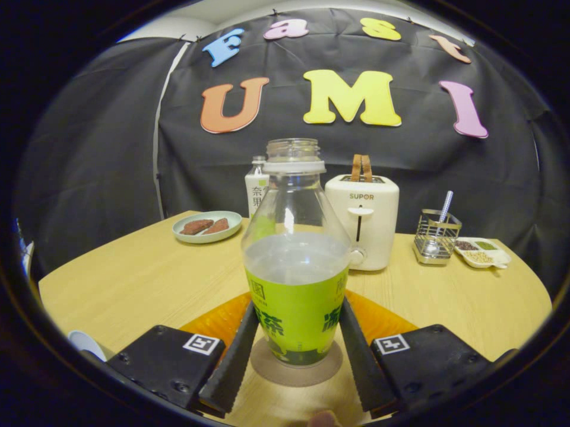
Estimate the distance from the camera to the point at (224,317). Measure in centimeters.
9.6 cm
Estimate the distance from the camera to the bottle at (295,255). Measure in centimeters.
8.8 cm
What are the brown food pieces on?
A pale plate
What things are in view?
Bottles, toaster, plate of food, wire holder, sectioned tray, colourful letters
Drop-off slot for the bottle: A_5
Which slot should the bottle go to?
A_5
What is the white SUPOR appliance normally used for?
Toasting bread
